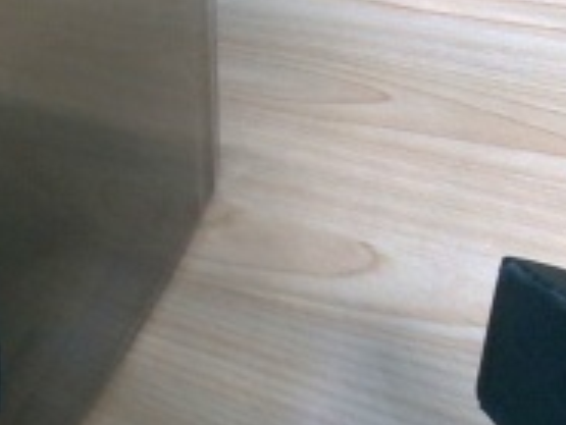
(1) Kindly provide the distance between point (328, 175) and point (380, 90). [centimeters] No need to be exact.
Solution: 4 cm.
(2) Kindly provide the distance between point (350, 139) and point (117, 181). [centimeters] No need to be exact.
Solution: 9 cm.
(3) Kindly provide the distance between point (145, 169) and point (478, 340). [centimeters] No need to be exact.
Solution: 9 cm.
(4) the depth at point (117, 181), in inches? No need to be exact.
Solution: 5 in.
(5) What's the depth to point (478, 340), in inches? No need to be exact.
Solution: 6 in.
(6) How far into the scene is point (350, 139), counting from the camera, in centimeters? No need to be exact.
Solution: 21 cm.
